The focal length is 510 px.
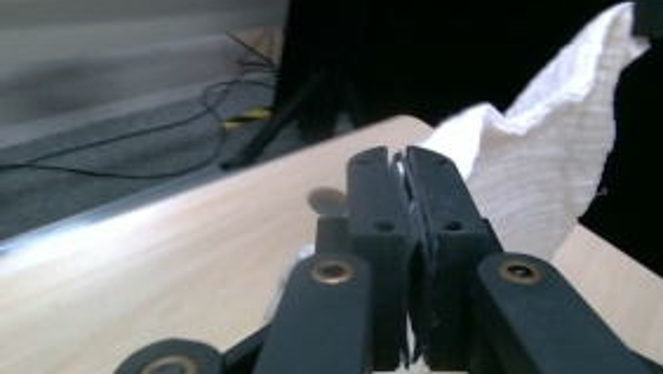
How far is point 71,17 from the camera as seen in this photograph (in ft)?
4.409

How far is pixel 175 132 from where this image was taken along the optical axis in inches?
65.98

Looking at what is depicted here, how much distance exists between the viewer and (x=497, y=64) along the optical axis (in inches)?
44.53

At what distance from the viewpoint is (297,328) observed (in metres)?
0.061

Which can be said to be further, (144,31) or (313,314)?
(144,31)

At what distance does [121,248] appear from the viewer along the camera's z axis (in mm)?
422

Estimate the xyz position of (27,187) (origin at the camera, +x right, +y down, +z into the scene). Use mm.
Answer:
(-787, -1, 1333)

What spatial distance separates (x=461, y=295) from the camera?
0.256 ft

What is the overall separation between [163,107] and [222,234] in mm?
1432

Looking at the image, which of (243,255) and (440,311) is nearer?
(440,311)

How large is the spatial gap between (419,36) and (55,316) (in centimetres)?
107.8

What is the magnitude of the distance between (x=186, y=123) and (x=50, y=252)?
137.9 centimetres

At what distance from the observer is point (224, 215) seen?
48.0cm

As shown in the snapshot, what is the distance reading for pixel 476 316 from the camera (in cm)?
7.3

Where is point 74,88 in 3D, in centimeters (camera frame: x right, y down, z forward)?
(-85.6, -33.0, 169.3)

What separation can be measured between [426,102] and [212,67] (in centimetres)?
107.6

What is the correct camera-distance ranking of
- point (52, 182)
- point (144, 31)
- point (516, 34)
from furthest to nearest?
1. point (144, 31)
2. point (52, 182)
3. point (516, 34)
